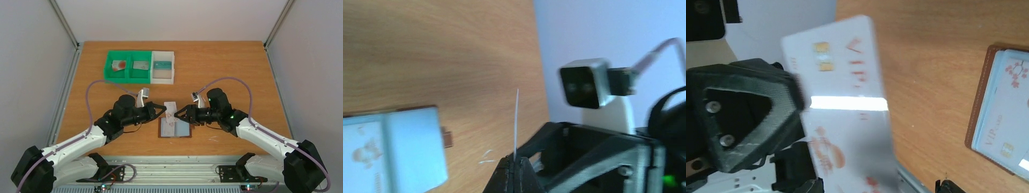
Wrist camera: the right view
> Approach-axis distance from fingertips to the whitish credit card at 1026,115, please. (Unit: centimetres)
Around 9.3 cm to go.
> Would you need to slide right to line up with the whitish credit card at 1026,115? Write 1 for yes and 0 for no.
1
